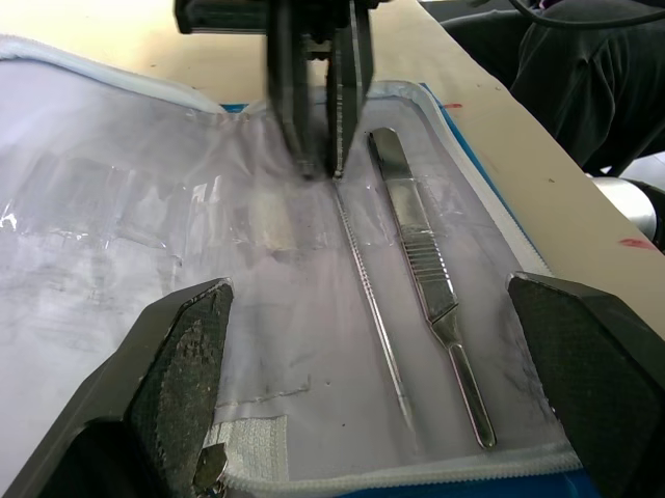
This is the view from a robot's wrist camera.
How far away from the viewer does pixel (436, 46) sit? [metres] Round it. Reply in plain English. Pixel (436, 46) appears at a camera distance of 0.23m.
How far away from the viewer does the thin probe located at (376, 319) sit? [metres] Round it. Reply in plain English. The thin probe located at (376, 319) appears at a camera distance of 0.10m.
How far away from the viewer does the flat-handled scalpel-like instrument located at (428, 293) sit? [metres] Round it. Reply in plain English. The flat-handled scalpel-like instrument located at (428, 293) appears at a camera distance of 0.10m.
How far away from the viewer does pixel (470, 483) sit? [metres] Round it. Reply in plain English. Pixel (470, 483) appears at a camera distance of 0.07m.
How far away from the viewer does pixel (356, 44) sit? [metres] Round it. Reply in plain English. Pixel (356, 44) appears at a camera distance of 0.14m.
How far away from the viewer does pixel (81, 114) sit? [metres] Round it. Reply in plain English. Pixel (81, 114) appears at a camera distance of 0.15m.
